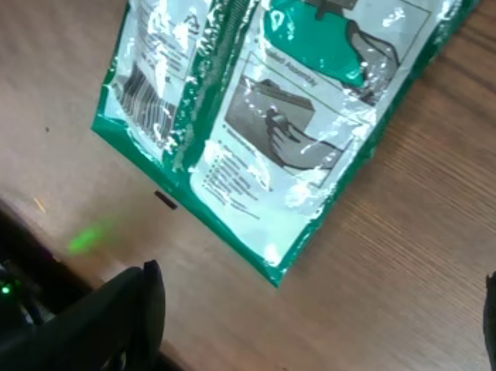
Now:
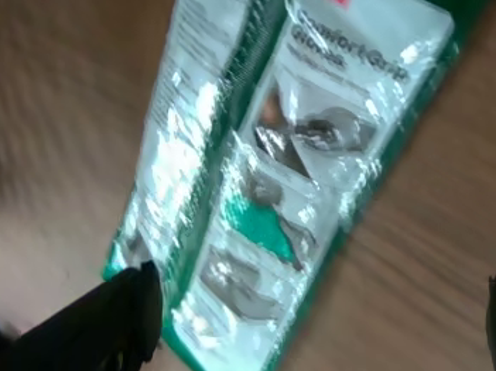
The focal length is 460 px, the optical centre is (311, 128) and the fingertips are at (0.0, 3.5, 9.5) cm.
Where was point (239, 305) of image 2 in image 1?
[280, 152]
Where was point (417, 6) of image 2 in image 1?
out of view
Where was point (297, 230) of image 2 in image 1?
[375, 46]
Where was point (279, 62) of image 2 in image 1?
out of view
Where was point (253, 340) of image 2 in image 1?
[295, 193]
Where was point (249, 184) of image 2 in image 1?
out of view
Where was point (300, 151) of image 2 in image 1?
out of view
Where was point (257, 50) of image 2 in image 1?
out of view
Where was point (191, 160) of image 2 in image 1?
out of view
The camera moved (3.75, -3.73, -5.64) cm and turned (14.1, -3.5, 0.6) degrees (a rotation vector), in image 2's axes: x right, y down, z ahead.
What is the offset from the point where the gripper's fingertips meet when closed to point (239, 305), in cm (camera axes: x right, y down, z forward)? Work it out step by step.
In image 1: (280, 152)
Lens distortion: small
Corrected for the turn = (280, 152) rotated by (-14.1, 3.5, -0.6) degrees = (308, 269)
Parallax in x = 308 - 239 = 69 px
Pixels from centre = 308 - 311 = -3 px
Depth = (focal length · move right - pixels from centre · move ahead) / parallax = (460 · 3.75 - (-3) · (-5.64)) / 69 = (1725 - 16.92) / 69 = 1708.08 / 69 = 24.8 cm
Right of the camera = (x - centre x) · depth / focal length = (239 - 311) · 24.8 / 460 = -3.9 cm
Down from the camera = (y - centre y) · depth / focal length = (305 - 128) · 24.8 / 460 = 9.5 cm
Offset = (right, down, depth) - fingertips = (-3.9, 9.5, 24.8) - (0.0, 3.5, 9.5) = (-3.9, 6.0, 15.3) cm
Between the fingers? no
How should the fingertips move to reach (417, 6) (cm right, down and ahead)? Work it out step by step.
In image 1: out of view, so can't triangulate
Depth ≈ 17.1 cm
Right of the camera = (x - centre x) · depth / focal length = (417 - 311) · 17.1 / 460 = 3.9 cm
Down from the camera = (y - centre y) · depth / focal length = (6 - 128) · 17.1 / 460 = -4.5 cm
Offset = (right, down, depth) - fingertips = (3.9, -4.5, 17.1) - (0.0, 3.5, 9.5) = (3.9, -8.0, 7.6) cm
Between the fingers? no
